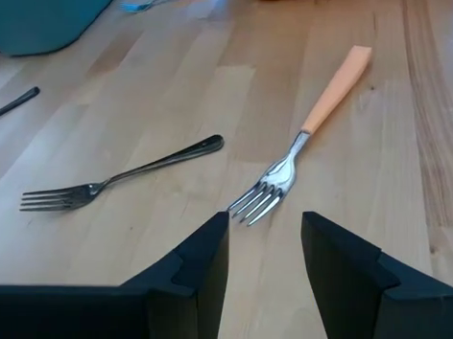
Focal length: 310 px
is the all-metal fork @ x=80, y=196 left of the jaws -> yes
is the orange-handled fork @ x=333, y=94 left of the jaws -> no
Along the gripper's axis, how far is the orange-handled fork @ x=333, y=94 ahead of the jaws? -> 16.7 centimetres
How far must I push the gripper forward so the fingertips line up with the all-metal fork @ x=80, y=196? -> 14.4 centimetres
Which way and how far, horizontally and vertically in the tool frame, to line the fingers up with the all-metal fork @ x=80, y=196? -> 14.4 centimetres to the left and 5.7 centimetres down
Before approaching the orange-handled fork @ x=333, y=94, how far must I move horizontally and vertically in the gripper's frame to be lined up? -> 7.0 centimetres to the right and 2.7 centimetres up
